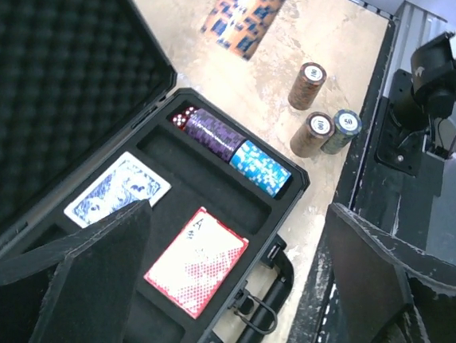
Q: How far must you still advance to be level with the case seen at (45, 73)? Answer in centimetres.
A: 21.7 centimetres
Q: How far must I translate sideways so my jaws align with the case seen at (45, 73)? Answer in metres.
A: Left by 0.210 metres
